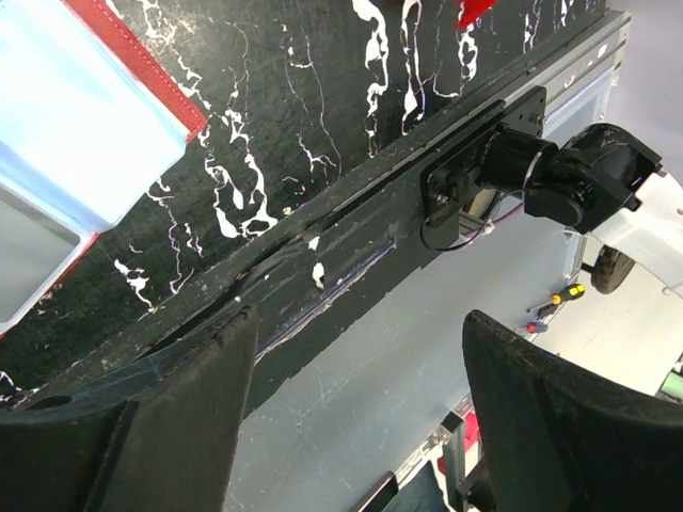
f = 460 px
[request] Using depth, how far is the point at (14, 193) from the point at (297, 24)?
[reply] About 0.174 m
[request] Estimate depth: the point at (448, 440).
[reply] About 0.776 m
[request] how far away is the point at (598, 235) from the point at (186, 303)
[reply] About 0.342 m
[request] Quick one: the point at (591, 56) or the point at (297, 24), which is farther out from the camera?
[reply] The point at (591, 56)
